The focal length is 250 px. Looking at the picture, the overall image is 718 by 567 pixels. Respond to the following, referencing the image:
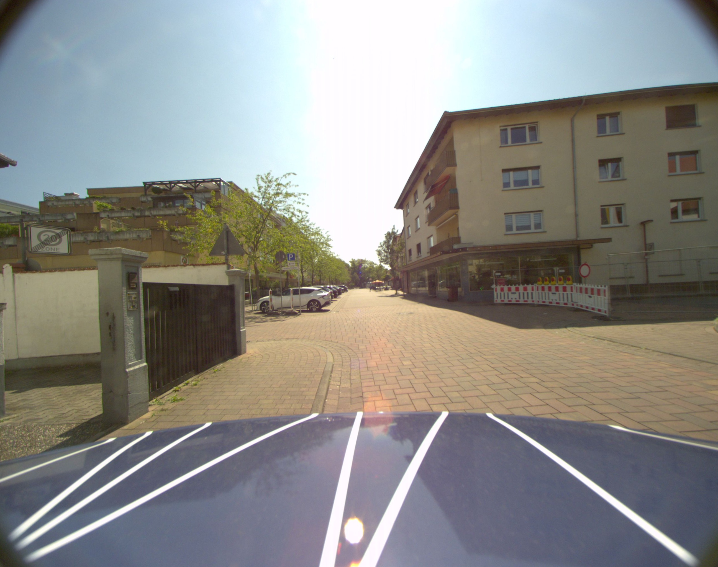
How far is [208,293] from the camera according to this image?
5.58 metres

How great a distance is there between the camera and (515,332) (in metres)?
7.35

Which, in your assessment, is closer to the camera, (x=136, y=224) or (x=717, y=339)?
(x=717, y=339)

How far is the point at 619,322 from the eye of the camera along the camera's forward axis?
776cm

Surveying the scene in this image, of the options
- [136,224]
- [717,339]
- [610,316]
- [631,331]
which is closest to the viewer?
[717,339]

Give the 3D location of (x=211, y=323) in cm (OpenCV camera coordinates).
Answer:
(-280, 70, 475)

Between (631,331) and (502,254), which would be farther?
(502,254)

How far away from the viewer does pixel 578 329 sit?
719 centimetres

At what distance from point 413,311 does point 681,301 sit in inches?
497

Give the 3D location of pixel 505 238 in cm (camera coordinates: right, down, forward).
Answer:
(928, -305, 1608)

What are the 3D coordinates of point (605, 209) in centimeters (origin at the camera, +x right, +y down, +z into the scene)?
(1776, -554, 1830)

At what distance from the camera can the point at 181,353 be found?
3.95 m

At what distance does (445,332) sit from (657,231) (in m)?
17.9

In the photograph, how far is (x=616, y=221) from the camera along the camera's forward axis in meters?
15.8

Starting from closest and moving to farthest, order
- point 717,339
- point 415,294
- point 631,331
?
point 717,339, point 631,331, point 415,294

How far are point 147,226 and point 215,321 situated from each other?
2186 centimetres

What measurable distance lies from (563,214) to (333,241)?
84.3 feet

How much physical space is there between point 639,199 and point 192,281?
77.0 ft

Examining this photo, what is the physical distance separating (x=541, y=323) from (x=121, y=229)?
26.2 m

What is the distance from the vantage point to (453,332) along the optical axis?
7.66 meters

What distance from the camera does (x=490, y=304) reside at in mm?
14683

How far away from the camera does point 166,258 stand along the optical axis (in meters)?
17.1

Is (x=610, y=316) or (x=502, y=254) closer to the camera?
(x=610, y=316)
